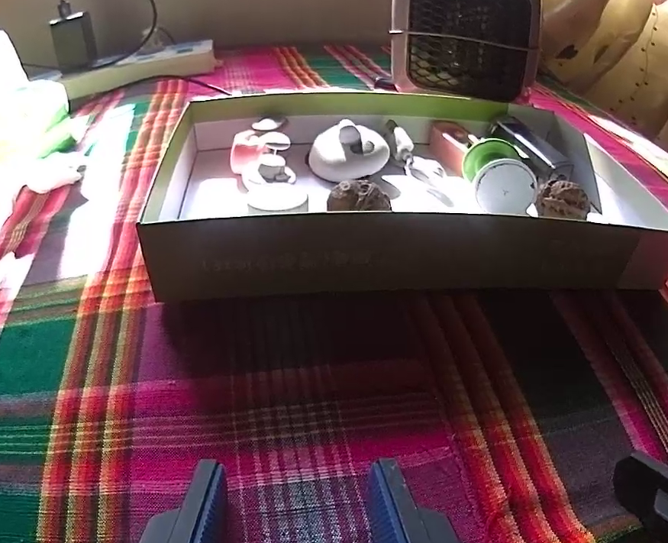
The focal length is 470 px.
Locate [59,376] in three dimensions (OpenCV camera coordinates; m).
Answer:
(-0.099, 0.035, 0.146)

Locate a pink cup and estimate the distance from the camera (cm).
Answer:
[252, 148], 24.3 cm

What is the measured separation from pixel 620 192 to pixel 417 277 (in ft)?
0.50

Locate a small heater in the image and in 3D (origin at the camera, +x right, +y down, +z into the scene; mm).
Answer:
(466, 26), at (105, -196, 325)

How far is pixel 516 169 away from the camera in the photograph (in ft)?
0.71

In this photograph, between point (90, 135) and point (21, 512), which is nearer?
point (21, 512)

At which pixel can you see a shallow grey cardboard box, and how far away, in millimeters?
[412, 263], 176 millimeters

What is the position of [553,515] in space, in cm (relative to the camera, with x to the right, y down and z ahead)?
(6.6, 6.8, 11.4)

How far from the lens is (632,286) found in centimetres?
20.0

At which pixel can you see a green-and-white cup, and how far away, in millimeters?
[496,171], 218 millimeters

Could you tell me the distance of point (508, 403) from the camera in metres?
0.15

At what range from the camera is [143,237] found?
15.3cm

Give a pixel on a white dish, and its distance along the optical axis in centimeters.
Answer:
[347,152], 24.7 centimeters

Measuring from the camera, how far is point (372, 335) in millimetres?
168

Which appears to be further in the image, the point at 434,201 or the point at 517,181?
the point at 434,201

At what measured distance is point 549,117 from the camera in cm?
29.5

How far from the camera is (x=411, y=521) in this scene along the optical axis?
0.278 feet

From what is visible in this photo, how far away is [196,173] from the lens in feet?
0.85

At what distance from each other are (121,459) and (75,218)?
15.6 cm

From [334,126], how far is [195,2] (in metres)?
0.44

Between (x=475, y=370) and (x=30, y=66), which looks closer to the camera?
(x=475, y=370)

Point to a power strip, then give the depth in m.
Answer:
(145, 64), 0.435 m

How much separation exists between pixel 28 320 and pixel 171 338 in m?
0.07
